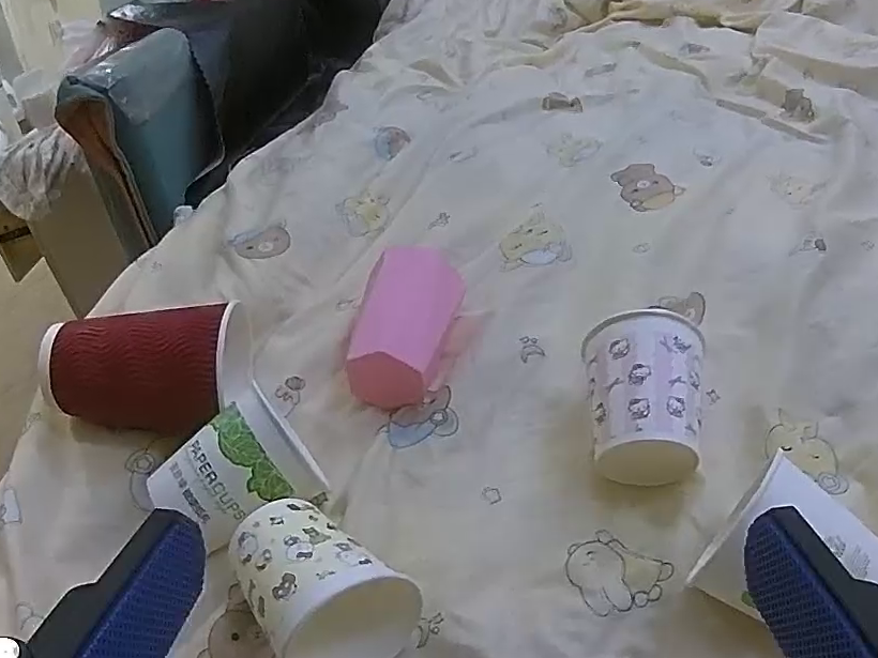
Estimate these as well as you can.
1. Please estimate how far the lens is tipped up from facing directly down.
51°.
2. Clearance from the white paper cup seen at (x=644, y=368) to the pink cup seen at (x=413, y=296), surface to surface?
9 cm.
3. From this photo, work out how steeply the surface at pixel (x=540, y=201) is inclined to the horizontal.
0°.
